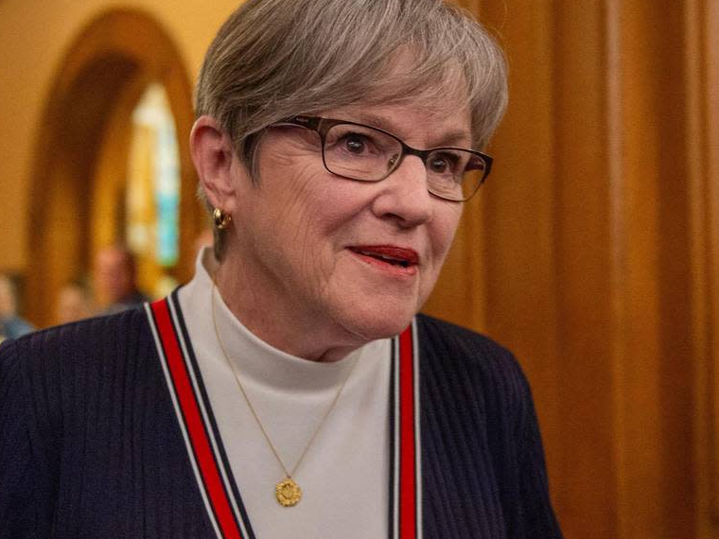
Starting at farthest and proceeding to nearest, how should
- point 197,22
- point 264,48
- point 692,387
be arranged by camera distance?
point 197,22 > point 692,387 > point 264,48

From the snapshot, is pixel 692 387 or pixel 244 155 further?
pixel 692 387

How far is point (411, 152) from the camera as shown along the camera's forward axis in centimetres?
124

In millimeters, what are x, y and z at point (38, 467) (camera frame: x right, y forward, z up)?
(-405, 1257, -250)

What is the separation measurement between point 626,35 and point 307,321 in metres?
1.02

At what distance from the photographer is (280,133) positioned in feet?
4.13

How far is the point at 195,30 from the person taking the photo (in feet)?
17.9

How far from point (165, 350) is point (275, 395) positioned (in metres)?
0.17

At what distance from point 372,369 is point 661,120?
894mm

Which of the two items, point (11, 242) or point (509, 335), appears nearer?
point (509, 335)

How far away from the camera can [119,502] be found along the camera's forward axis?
1.24 meters

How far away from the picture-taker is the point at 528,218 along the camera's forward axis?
6.85ft

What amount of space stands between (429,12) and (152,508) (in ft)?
2.33

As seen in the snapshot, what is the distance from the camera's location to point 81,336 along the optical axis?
139 cm

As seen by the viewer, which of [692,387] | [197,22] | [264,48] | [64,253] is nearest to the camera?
[264,48]

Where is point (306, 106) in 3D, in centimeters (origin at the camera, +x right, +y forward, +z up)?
(-6, 123, 20)

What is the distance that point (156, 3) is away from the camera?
5.83 meters

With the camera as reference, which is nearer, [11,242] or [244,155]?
[244,155]

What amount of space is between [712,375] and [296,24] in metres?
1.14

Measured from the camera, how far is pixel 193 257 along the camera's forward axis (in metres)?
4.98

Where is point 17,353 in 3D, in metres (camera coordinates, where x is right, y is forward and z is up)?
(-0.46, 1.33, -0.11)

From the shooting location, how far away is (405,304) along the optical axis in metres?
1.25

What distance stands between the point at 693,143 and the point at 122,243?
5672 mm
